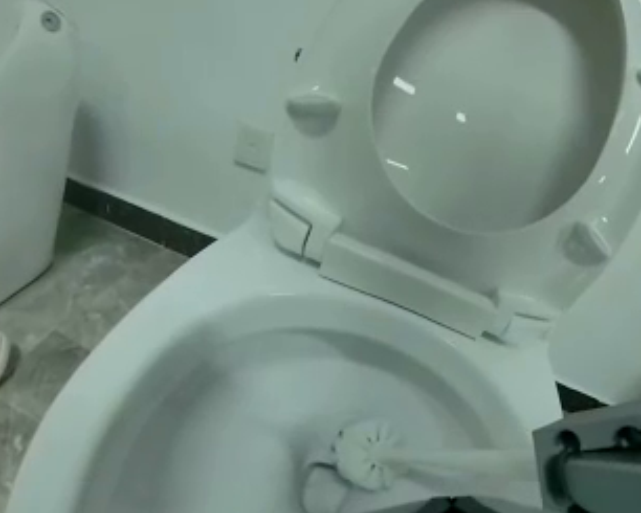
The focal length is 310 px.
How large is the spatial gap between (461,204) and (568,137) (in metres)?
0.135

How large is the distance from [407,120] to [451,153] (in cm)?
5.5

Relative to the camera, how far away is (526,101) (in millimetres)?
277

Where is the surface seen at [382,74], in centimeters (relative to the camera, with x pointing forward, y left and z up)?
(27.6, -4.4, 16.3)

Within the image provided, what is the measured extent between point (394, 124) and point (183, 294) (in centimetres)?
23.9

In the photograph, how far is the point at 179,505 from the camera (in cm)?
22.0

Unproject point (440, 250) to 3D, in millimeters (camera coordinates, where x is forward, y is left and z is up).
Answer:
(283, -109, 9)

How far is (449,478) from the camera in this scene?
259 mm

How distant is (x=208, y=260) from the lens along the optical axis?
302 mm

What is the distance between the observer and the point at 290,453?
0.344m

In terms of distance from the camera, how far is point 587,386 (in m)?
0.640

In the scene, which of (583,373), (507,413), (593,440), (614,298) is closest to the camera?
(593,440)

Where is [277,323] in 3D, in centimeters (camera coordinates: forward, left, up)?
(29.3, 4.0, -5.9)

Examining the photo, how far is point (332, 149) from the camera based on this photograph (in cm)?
30.5

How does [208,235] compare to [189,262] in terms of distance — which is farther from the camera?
[208,235]

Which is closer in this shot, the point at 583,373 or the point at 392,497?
the point at 392,497

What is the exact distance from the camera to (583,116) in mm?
248

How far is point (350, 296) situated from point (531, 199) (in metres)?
0.207

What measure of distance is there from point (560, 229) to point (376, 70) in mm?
219

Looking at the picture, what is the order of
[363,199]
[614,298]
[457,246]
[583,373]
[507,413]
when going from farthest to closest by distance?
[583,373], [614,298], [363,199], [457,246], [507,413]

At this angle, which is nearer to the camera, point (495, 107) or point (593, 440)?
point (593, 440)

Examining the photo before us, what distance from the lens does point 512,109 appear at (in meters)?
0.284

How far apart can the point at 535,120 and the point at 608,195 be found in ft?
0.361
